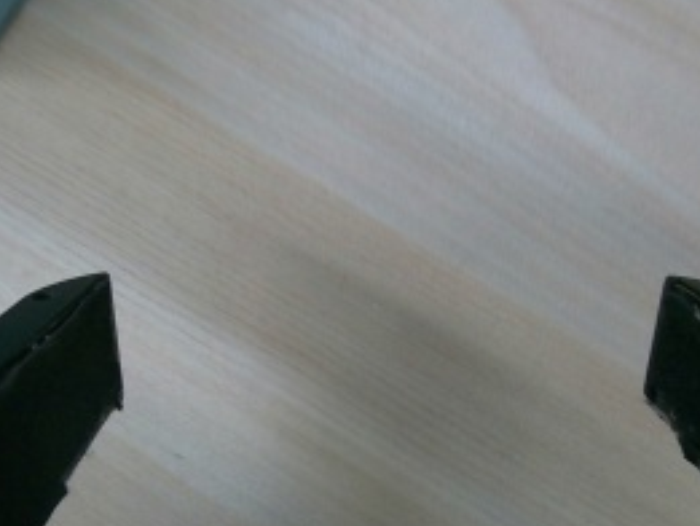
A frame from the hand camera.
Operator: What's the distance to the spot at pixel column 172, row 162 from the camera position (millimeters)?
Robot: 149mm
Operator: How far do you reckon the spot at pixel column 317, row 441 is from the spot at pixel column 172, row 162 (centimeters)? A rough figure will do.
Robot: 8cm
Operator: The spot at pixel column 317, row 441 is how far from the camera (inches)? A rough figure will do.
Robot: 6in
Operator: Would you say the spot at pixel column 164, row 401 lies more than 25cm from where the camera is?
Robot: No
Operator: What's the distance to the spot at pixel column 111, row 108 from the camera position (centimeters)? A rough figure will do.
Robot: 15cm
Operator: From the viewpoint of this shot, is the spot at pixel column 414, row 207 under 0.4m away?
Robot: Yes
